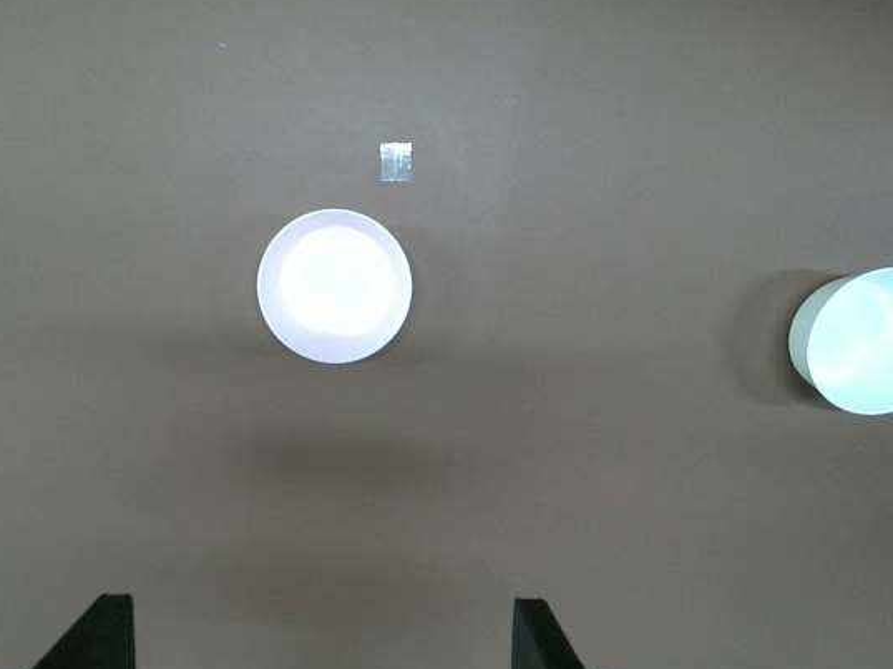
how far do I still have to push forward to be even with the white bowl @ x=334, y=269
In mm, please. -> 379 millimetres
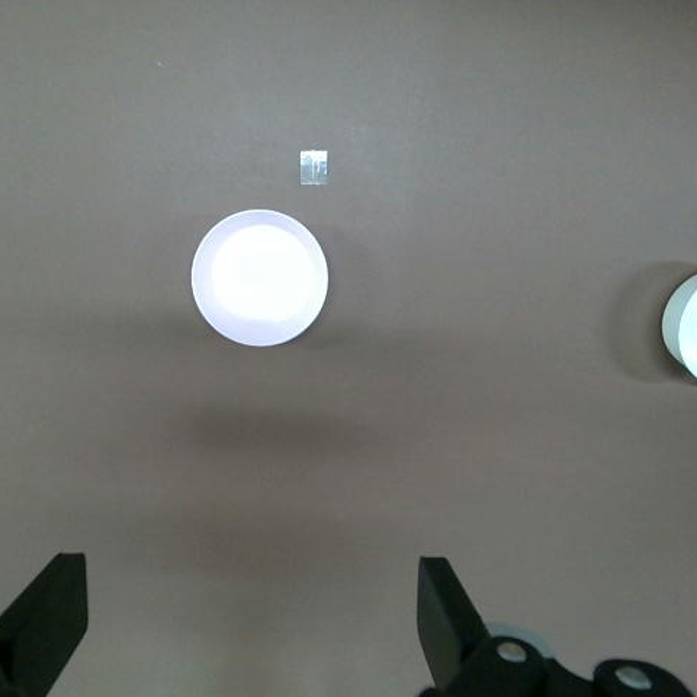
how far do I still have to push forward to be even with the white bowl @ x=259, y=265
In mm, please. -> 372 millimetres
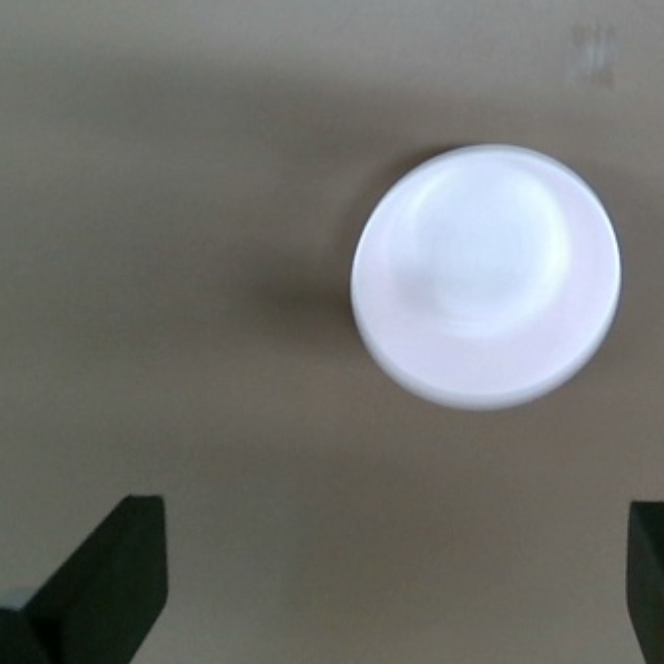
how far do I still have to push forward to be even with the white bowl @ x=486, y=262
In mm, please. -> 232 millimetres
